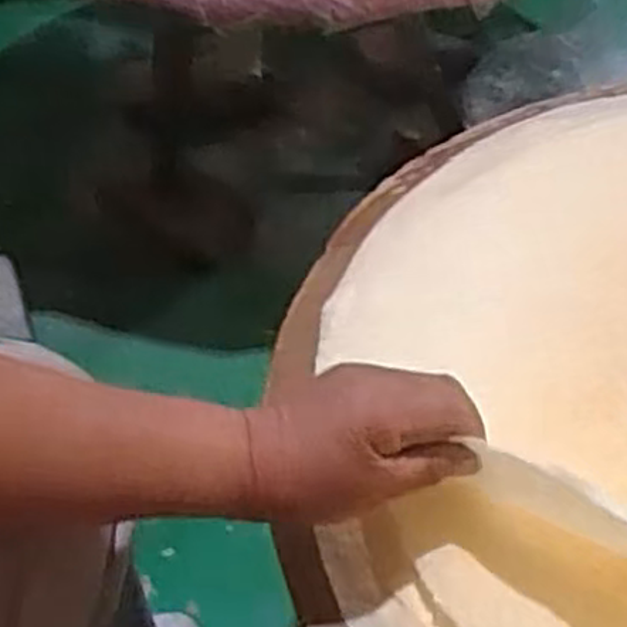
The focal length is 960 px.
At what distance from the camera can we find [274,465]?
1.544ft

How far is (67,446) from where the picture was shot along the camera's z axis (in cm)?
45.4

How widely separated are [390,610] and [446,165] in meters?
0.411

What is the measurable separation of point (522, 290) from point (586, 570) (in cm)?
23.8

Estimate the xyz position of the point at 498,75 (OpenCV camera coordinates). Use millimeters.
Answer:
(259, -331, 1313)

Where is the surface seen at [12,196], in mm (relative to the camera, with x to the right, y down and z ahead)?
(-381, -152, 1312)

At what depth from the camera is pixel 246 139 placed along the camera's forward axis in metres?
1.363

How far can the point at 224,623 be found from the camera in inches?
35.11

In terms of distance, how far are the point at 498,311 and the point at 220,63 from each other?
966mm

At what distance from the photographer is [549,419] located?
23.13 inches

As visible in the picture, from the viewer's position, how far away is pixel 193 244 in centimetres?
124.4

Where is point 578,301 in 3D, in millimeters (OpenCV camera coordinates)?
(186, -8, 654)

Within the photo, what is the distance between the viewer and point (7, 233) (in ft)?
4.142

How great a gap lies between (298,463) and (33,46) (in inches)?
55.94

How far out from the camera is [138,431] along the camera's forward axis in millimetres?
465

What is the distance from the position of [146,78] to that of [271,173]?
0.359 m

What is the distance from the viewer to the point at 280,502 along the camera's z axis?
1.554 feet
